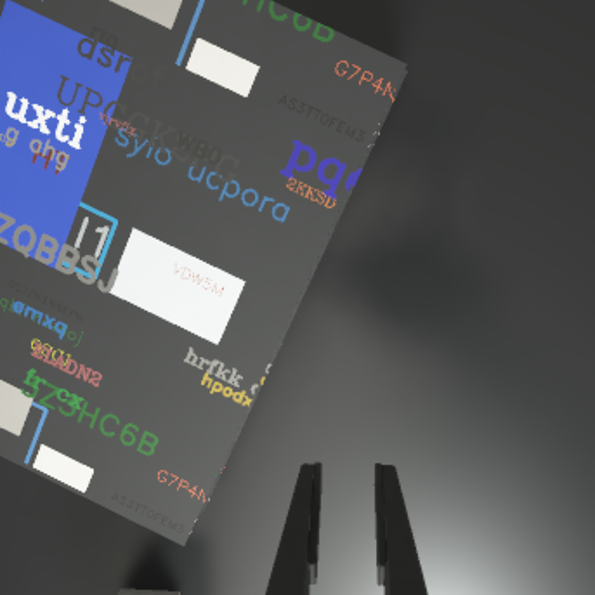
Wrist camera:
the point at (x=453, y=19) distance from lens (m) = 0.192
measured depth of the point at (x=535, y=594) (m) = 0.232
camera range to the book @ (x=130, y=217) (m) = 0.204
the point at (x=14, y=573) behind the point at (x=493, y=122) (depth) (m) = 0.073
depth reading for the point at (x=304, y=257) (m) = 0.197
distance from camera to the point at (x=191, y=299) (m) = 0.207
